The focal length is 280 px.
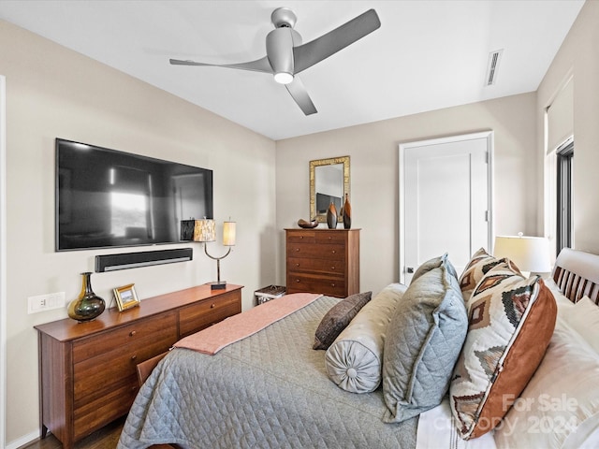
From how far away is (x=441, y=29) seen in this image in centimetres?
189

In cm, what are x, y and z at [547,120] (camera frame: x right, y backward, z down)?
(218, -249, -92)

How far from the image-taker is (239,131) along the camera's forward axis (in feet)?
12.0

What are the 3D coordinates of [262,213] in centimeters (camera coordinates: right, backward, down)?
(-53, -407, -15)

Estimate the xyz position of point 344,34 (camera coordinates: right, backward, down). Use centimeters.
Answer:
(24, -147, -99)

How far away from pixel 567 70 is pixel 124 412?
3.83m

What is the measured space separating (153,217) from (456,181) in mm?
3134

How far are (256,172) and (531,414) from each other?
11.9 ft

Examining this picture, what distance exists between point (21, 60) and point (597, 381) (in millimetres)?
3176

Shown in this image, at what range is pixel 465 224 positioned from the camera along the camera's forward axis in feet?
10.1

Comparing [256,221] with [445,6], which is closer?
[445,6]

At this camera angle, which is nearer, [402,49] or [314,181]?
[402,49]

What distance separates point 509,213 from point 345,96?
205 cm

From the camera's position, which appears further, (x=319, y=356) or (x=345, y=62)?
(x=345, y=62)

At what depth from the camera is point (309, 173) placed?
4.04 meters

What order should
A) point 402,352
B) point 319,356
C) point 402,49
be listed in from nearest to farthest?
point 402,352 → point 319,356 → point 402,49

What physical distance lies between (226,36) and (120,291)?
2.04 meters

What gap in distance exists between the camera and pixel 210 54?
2.14 meters

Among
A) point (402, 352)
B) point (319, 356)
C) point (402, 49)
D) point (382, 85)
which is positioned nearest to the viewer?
point (402, 352)

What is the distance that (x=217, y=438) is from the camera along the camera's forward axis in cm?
128

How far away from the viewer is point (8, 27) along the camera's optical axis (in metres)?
1.80

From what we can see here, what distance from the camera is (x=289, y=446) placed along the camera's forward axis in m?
1.11

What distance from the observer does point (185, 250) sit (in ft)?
9.46
